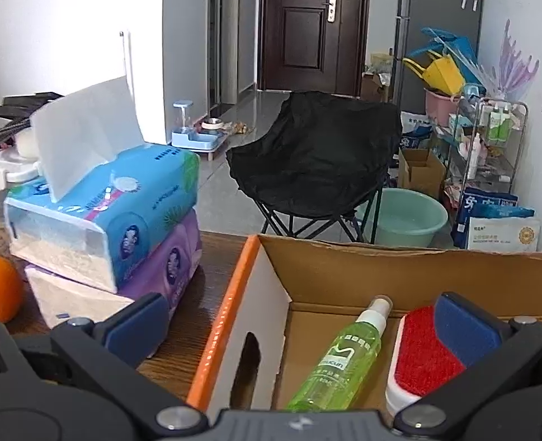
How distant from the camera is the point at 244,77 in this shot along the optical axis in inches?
163.86

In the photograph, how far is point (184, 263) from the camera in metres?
0.356

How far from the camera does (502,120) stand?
1486 millimetres

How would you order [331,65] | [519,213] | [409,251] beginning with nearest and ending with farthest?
[409,251] → [519,213] → [331,65]

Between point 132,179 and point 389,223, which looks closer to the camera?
point 132,179

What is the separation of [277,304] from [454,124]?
1.989 meters

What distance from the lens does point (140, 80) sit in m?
2.476

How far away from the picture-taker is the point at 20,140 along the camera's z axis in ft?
1.039

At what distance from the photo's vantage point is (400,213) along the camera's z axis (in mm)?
1817

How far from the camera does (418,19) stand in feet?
7.846

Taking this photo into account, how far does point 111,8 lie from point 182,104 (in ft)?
2.668

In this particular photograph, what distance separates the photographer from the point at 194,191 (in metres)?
0.350

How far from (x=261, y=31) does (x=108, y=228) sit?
448.6 centimetres

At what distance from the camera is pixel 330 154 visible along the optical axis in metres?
1.531

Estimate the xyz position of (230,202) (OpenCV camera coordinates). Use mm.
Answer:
(-215, -96, 2197)

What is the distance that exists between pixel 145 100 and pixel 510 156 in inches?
84.52

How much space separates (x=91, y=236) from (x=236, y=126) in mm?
2913

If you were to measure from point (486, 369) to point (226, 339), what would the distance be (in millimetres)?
172

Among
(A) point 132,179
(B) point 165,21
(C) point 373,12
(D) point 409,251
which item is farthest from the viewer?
(C) point 373,12

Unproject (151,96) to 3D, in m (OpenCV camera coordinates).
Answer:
(-0.770, -0.779, 2.515)

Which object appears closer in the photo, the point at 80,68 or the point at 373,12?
the point at 80,68

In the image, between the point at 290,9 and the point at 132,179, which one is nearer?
the point at 132,179

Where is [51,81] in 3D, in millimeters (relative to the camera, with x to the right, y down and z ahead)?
(-1600, -963, 2602)
